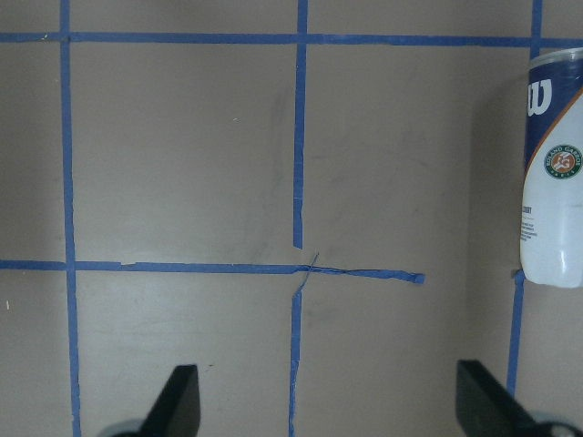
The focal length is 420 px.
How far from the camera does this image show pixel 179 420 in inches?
4.80

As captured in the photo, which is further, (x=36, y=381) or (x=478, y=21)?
(x=36, y=381)

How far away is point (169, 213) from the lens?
1.474 ft

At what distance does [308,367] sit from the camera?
1.531 feet

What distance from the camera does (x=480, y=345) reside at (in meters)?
0.463

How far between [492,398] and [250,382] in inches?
15.25

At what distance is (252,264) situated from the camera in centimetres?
45.5

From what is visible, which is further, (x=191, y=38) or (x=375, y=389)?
(x=375, y=389)

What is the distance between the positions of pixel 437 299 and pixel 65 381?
0.421 m

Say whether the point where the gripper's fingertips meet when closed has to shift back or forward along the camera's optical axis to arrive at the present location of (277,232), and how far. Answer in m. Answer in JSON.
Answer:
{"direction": "forward", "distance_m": 0.290}

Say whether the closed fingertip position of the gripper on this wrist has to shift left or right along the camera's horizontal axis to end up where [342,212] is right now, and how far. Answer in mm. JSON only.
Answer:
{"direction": "right", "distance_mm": 40}

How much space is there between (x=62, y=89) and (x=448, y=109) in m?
0.400

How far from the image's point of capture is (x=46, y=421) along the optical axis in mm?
476

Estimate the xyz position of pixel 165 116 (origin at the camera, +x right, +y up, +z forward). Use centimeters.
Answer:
(-13.2, 10.8, 43.8)

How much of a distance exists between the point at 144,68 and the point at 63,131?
0.354 feet

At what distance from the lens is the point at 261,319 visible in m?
0.461

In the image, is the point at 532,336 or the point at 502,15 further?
the point at 532,336

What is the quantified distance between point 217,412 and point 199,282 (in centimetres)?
15.0

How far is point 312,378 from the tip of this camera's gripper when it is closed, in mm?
329

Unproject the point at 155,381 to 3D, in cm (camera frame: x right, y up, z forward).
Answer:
(-15.3, -18.0, 47.0)

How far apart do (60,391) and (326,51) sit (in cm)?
47.0

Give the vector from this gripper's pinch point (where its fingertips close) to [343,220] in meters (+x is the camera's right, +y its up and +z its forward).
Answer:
(0.042, 0.057, 0.288)

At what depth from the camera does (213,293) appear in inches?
18.05

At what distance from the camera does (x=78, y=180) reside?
0.446 metres

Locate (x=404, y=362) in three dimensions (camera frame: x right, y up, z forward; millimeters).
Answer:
(123, -157, 465)
